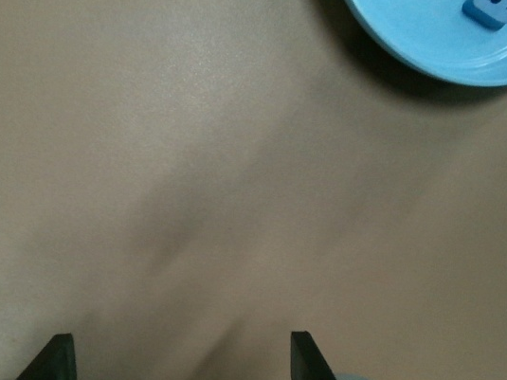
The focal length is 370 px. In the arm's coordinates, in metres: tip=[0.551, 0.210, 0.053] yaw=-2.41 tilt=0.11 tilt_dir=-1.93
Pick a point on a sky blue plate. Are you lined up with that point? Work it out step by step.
Sky blue plate: at (412, 13)
Spot straight below the gripper: (179, 297)
Error right in the picture ~ 0.147 m
Error up in the picture ~ 0.172 m
Picture right, in the arm's axes = (cos(yaw), sin(yaw)) = (cos(-2.41), sin(-2.41)) = (-0.744, -0.668)
Picture up, in the arm's axes = (-sin(yaw), cos(yaw)) = (0.668, -0.744)
Move = error right * picture right + error up * picture up = 0.147 * (-0.744, -0.668) + 0.172 * (0.668, -0.744) = (0.006, -0.226) m
Target = tip + move = (0.551, 0.210) + (0.006, -0.226) = (0.557, -0.016) m
Length of the move = sqrt(0.006**2 + (-0.226)**2) = 0.226 m
Lined up (within 0.02 m)? 0.226 >= 0.02, so no
